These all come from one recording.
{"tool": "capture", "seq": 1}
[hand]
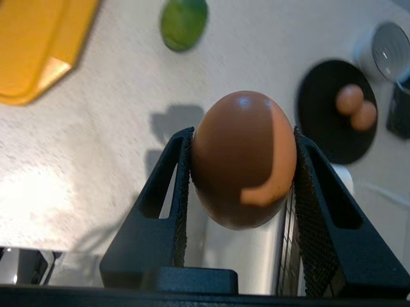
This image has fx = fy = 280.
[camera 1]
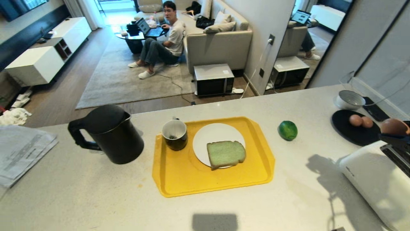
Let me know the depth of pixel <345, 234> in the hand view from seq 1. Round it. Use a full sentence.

Pixel <345, 234> in the hand view from seq 1 sits 7 centimeters from the camera.

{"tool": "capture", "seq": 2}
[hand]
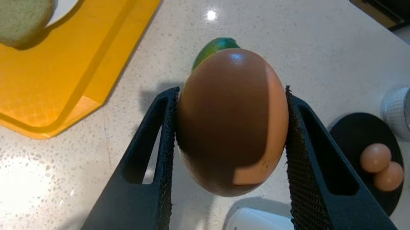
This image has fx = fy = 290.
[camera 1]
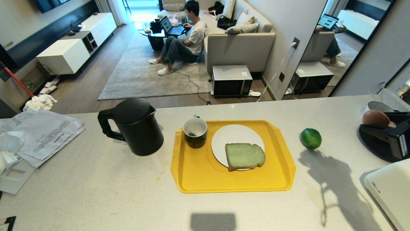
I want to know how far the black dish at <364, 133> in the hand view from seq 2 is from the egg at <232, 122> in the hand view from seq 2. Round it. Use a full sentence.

The actual distance between the black dish at <364, 133> in the hand view from seq 2 and the egg at <232, 122> in the hand view from seq 2 is close to 51 centimeters.

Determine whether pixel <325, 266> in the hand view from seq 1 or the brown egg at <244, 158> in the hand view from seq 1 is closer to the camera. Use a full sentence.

Of the two, pixel <325, 266> in the hand view from seq 1 and the brown egg at <244, 158> in the hand view from seq 1, the one nearest the camera is pixel <325, 266> in the hand view from seq 1.

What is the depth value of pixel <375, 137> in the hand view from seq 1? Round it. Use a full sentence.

The picture puts pixel <375, 137> in the hand view from seq 1 at a depth of 55 centimeters.

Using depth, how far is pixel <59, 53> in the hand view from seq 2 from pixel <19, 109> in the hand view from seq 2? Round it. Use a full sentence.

The actual distance between pixel <59, 53> in the hand view from seq 2 and pixel <19, 109> in the hand view from seq 2 is close to 8 centimeters.

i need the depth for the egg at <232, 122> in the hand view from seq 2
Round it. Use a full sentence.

In camera coordinates, the egg at <232, 122> in the hand view from seq 2 has a depth of 9 centimeters.

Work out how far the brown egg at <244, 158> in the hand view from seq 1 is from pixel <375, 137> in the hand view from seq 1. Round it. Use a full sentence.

Going straight from the brown egg at <244, 158> in the hand view from seq 1 to pixel <375, 137> in the hand view from seq 1 covers 58 centimeters.

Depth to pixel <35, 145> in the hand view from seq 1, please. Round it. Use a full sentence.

The estimated depth of pixel <35, 145> in the hand view from seq 1 from the camera is 34 centimeters.

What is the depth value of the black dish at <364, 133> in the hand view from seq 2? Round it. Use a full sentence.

The black dish at <364, 133> in the hand view from seq 2 is at a depth of 52 centimeters.

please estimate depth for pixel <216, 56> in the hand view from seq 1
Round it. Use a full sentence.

Seen from the camera, pixel <216, 56> in the hand view from seq 1 lies at a depth of 44 centimeters.

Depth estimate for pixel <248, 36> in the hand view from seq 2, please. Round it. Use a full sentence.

The picture puts pixel <248, 36> in the hand view from seq 2 at a depth of 46 centimeters.

